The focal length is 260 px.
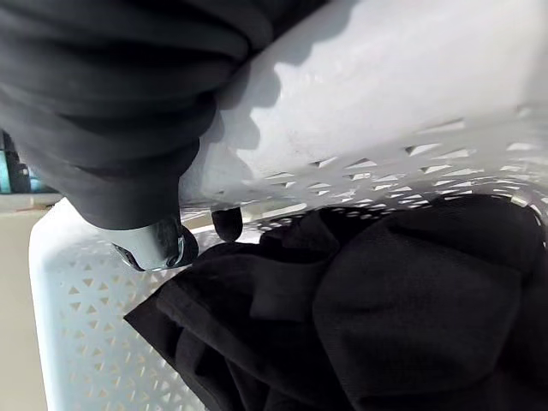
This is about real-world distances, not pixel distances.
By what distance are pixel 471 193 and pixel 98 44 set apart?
12.4 cm

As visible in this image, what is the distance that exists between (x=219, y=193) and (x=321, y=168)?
0.127 ft

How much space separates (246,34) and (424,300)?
3.91 inches

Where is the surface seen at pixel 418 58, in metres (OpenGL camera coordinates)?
(0.027, 0.027, -0.046)

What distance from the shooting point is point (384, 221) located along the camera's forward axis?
0.365ft

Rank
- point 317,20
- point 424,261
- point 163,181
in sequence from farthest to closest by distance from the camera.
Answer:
point 424,261
point 163,181
point 317,20

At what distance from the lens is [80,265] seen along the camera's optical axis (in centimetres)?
16.0

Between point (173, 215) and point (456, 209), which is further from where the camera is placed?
point (456, 209)

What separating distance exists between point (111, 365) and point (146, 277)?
57 mm

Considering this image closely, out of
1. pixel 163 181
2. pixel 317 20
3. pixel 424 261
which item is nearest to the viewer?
pixel 317 20

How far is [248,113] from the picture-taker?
0.063 m

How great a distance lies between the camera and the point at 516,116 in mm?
51

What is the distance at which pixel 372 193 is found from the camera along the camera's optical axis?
10.7 cm

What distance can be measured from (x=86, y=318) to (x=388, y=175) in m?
0.185

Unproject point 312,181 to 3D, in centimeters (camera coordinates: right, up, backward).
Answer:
(1.4, 1.1, -8.2)

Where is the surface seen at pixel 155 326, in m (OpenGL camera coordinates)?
(-0.061, -0.062, -0.144)

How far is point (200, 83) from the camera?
53 mm

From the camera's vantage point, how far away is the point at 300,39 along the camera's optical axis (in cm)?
5.0

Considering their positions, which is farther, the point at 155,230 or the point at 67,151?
the point at 155,230

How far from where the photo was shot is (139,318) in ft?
0.501

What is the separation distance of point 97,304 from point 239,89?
0.168 metres

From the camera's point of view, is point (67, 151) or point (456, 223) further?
point (456, 223)

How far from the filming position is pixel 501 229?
0.321ft
